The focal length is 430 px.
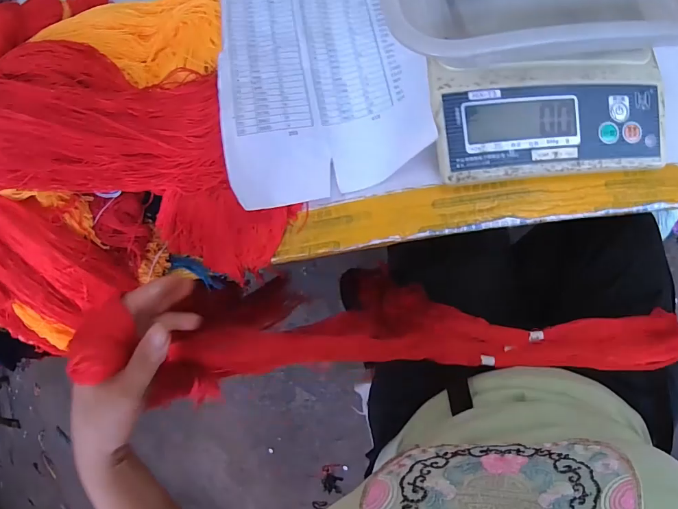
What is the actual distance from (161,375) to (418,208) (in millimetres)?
357

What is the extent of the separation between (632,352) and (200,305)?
0.521 meters

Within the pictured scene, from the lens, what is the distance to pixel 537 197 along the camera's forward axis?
0.337m

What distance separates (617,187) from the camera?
0.316m

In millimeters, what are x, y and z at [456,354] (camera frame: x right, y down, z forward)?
(122, 106, 429)

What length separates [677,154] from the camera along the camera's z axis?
296 mm

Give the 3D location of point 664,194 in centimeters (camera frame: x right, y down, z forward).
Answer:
(28.8, -6.3, 30.0)

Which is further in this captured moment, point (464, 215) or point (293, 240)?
point (293, 240)

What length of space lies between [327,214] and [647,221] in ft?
1.316

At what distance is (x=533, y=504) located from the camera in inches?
6.48

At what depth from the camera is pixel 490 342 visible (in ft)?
1.419

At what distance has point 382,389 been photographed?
0.476 metres

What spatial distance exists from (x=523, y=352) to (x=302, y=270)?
0.696m

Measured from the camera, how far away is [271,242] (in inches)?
15.65

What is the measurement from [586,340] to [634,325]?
0.064m

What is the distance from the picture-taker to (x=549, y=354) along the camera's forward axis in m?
0.410

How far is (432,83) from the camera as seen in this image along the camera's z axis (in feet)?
1.038

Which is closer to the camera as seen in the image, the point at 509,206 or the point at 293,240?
the point at 509,206

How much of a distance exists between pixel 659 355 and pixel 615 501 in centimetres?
31.9

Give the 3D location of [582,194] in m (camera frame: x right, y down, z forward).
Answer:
(0.208, -0.057, 0.325)
